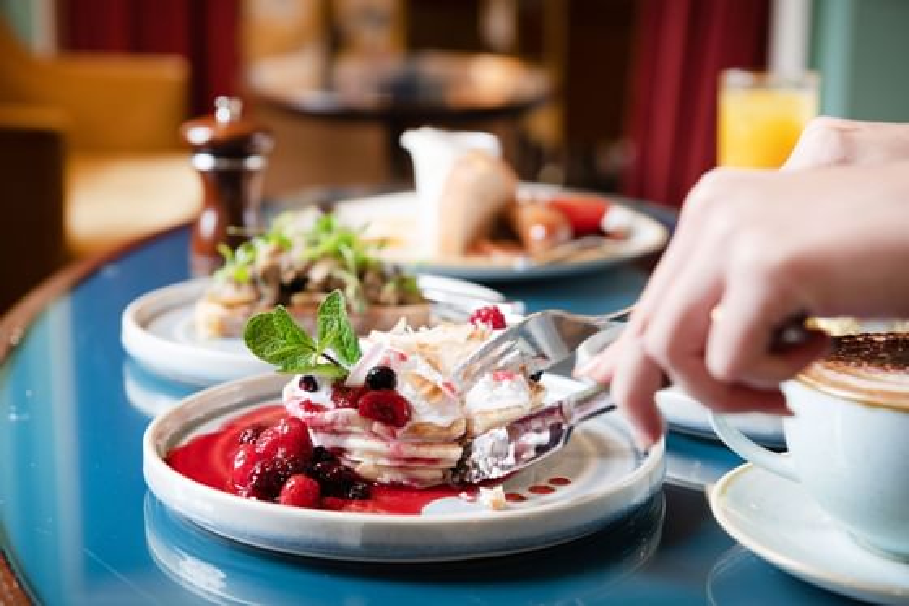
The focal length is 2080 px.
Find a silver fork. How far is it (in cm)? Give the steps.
Pixel: (534, 345)
Opposite edges: (452, 376), (630, 309)
Span in pixels = √((630 - 452)² + (376 - 309)²) = 190 px
Actual span ≈ 8.3 cm
Distance = focal length · actual span / span in pixels = 2080 · 8.3 / 190 = 90.9 cm
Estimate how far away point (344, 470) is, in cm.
86.8
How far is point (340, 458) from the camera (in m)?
0.873
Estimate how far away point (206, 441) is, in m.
0.914
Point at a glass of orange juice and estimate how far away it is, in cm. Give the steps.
Pixel: (763, 116)
Opposite edges: (718, 163), (807, 72)
Span in pixels = √((807 - 718)² + (163 - 72)²) = 127 px
Actual span ≈ 11.0 cm
Distance = focal length · actual span / span in pixels = 2080 · 11.0 / 127 = 180.2 cm
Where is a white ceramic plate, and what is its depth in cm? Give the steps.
Pixel: (440, 520)
Opposite edges: (148, 481), (645, 501)
Span in pixels = √((645 - 148)² + (501 - 481)²) = 497 px
Actual span ≈ 19.7 cm
Distance = focal length · actual span / span in pixels = 2080 · 19.7 / 497 = 82.4 cm
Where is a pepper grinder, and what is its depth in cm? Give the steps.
Pixel: (226, 181)
Opposite edges: (216, 268), (234, 98)
Span in pixels = √((234 - 216)² + (268 - 98)²) = 171 px
Actual span ≈ 10.6 cm
Distance = focal length · actual span / span in pixels = 2080 · 10.6 / 171 = 128.9 cm
